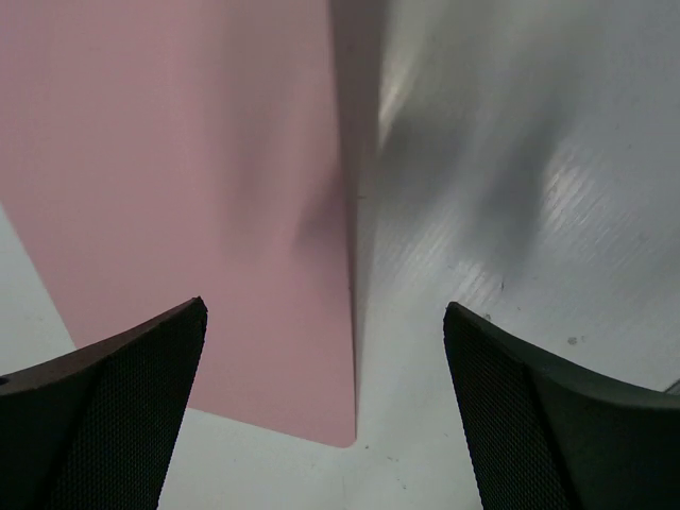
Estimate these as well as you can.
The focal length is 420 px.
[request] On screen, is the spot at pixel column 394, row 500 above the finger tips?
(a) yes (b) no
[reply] b
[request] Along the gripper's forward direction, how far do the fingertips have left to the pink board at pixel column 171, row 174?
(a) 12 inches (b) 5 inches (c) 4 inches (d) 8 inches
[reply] c
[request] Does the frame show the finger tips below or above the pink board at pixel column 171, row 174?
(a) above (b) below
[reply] b
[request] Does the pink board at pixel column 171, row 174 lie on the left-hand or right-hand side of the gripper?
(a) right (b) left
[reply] b
